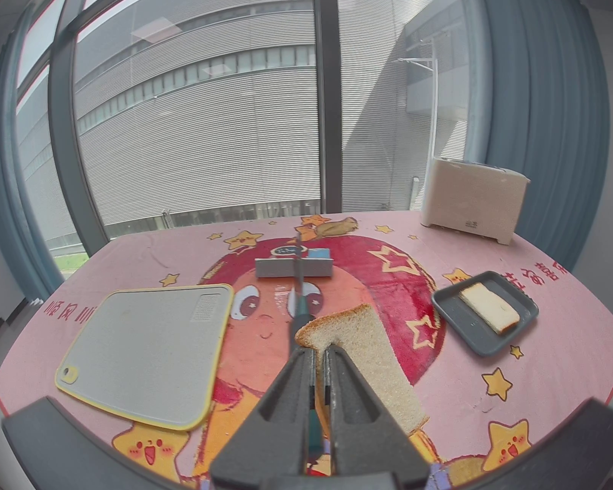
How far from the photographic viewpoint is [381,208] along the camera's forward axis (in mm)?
878

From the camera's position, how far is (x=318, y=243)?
15.35 inches

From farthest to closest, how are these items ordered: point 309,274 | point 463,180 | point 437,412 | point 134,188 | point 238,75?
point 134,188 → point 238,75 → point 463,180 → point 309,274 → point 437,412

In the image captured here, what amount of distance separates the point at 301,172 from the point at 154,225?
85.3cm

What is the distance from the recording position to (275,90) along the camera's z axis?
658 mm

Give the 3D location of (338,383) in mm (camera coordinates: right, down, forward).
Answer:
(11, 48, 60)

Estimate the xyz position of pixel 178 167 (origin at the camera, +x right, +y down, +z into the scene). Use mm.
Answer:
(-596, -360, 795)

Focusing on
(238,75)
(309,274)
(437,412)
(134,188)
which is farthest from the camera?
(134,188)

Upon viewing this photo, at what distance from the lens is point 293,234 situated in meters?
0.436

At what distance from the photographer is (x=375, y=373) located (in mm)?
78

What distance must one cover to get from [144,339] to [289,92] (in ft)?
2.854

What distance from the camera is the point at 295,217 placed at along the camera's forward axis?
1.719 feet

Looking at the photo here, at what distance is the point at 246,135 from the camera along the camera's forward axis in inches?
29.24

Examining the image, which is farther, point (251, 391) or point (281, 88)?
point (281, 88)

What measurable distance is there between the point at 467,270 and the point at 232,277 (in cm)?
39.6

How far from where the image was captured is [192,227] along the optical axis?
0.503m

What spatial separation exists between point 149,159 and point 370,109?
1020 millimetres

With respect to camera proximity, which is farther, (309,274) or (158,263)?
(158,263)

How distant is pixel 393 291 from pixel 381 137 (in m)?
0.713

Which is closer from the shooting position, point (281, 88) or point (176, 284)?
point (176, 284)

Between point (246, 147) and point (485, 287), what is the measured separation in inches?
34.87

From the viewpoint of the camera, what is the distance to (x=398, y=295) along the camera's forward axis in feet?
0.814

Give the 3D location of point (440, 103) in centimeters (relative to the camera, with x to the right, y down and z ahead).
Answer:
(56.6, -61.1, 62.9)
